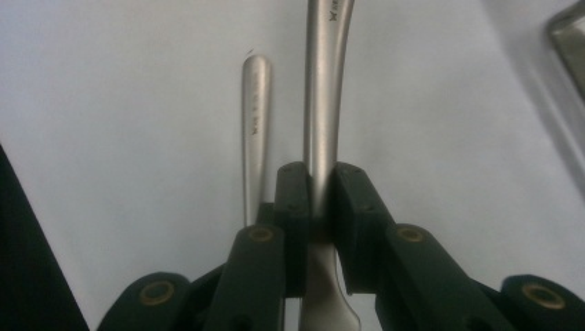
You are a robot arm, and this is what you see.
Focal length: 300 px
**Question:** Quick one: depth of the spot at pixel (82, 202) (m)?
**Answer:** 0.141 metres.

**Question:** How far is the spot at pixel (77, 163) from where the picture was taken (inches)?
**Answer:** 5.6 inches.

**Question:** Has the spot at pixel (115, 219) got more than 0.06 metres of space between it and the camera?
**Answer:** Yes.

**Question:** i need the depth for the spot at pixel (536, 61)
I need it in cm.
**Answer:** 15.0 centimetres.

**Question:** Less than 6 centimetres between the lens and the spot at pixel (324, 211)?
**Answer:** No.

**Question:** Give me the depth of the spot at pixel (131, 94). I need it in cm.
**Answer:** 14.4 centimetres.

